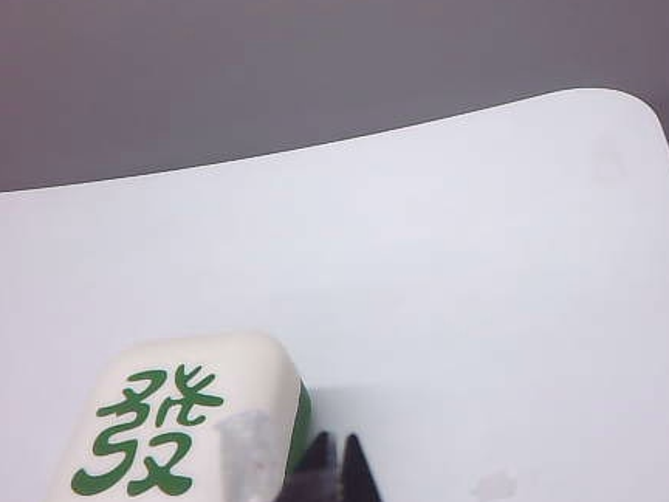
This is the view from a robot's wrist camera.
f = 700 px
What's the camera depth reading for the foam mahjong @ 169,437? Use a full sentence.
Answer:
The camera depth at the foam mahjong @ 169,437 is 26.3 cm.
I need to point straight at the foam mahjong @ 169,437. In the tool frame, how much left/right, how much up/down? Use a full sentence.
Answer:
The sideways and vertical offset from the gripper's axis to the foam mahjong @ 169,437 is 8.0 cm left and 13.9 cm down.
